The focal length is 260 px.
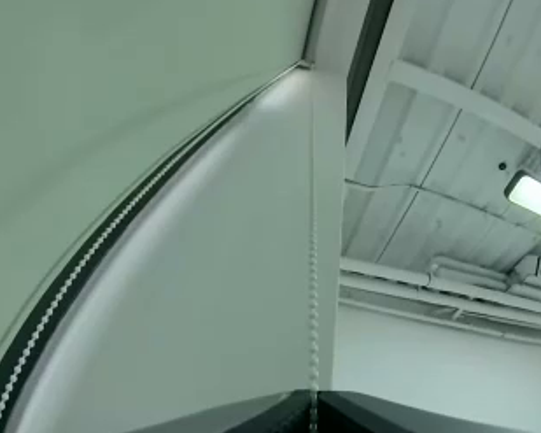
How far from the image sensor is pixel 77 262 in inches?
7.92

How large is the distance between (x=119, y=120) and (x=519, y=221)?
2.237 metres

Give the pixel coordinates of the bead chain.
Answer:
(314,330)

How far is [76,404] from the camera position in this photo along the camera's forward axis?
0.459 ft

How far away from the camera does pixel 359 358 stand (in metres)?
1.587

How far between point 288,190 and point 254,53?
32.5 centimetres

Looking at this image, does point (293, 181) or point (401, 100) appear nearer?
point (293, 181)

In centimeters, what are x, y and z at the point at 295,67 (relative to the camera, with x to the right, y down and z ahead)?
(8.2, -56.9, 96.7)

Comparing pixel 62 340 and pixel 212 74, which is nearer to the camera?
pixel 62 340

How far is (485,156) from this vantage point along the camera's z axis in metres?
1.299

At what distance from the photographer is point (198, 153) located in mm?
402

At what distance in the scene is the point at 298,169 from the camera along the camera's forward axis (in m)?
0.404

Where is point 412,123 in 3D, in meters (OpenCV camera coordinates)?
(0.771, -0.545, 1.347)

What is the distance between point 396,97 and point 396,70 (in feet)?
0.733

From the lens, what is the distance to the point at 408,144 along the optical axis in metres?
1.420

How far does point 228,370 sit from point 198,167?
281mm

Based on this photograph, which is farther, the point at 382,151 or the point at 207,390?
the point at 382,151

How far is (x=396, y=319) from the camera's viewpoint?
1801mm
